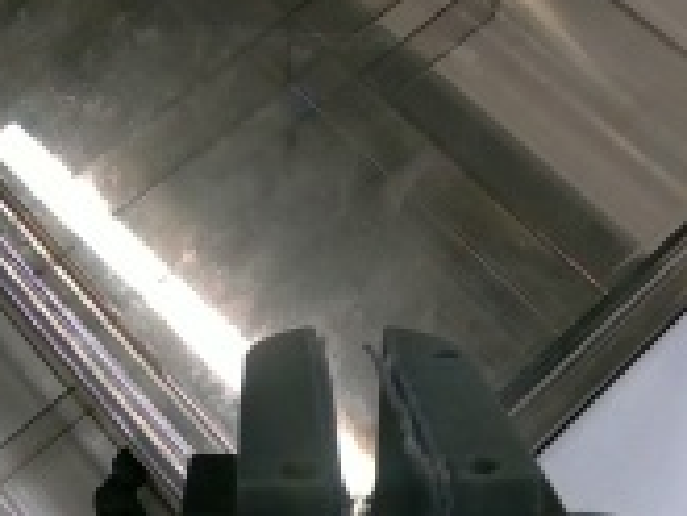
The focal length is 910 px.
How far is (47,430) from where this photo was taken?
0.215 m

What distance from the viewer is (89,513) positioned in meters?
0.207

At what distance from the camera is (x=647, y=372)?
227mm

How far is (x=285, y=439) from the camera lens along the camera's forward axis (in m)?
0.083

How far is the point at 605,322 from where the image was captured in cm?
12.3

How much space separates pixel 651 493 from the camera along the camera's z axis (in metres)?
0.215

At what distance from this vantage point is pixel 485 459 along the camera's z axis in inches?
3.07

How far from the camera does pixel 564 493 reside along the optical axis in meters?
0.214
